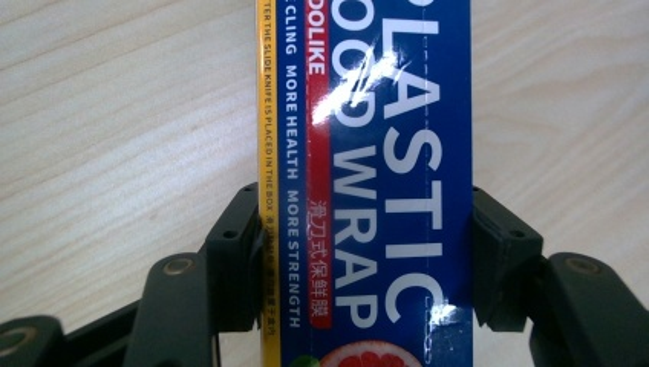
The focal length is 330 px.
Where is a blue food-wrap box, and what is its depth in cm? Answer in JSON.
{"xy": [363, 60], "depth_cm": 7.7}
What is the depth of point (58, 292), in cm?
12.1
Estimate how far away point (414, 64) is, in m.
0.08
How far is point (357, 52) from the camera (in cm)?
7.7
